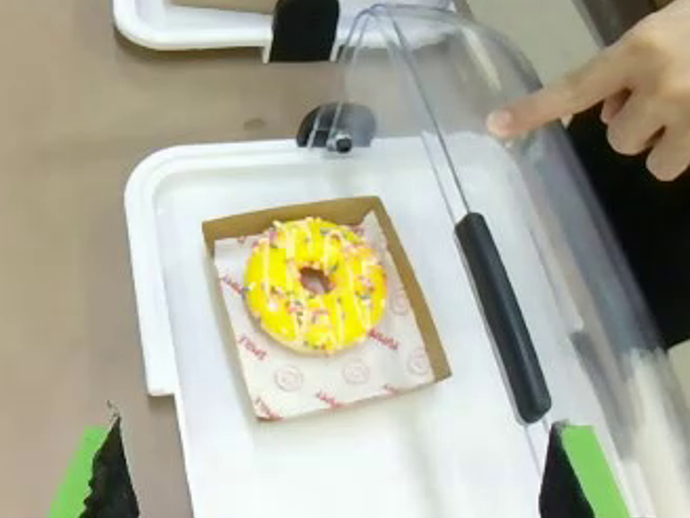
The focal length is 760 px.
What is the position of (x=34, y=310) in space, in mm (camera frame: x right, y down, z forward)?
(-202, 35, 469)

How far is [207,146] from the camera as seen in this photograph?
52.9 cm

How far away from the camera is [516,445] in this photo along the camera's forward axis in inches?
19.32

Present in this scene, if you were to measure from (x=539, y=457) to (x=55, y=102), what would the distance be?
440mm

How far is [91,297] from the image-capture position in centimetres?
48.4

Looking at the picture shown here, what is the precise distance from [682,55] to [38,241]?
41.4 cm

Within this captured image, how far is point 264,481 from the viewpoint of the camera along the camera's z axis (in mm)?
442

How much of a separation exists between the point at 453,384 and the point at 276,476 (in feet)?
0.45

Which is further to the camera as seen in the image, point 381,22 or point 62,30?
point 62,30

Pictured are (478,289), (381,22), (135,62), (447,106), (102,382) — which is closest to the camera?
(478,289)

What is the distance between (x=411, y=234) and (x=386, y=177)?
0.05m

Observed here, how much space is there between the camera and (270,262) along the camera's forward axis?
0.48m

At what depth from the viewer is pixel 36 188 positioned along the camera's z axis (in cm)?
51.4

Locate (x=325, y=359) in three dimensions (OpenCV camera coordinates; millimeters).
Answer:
(-13, 65, 489)

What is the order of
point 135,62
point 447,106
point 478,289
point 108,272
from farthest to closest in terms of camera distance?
point 135,62, point 108,272, point 447,106, point 478,289

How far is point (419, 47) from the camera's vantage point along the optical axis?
15.83 inches

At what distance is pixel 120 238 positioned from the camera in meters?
0.51

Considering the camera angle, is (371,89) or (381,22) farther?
(371,89)

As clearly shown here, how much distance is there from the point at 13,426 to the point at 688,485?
1.237 feet

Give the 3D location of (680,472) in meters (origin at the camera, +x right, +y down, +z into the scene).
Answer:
(0.151, 0.096, 0.311)

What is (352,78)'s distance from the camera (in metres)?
0.49

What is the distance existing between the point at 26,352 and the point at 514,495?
1.073 feet

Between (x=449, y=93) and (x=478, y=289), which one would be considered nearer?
(x=478, y=289)
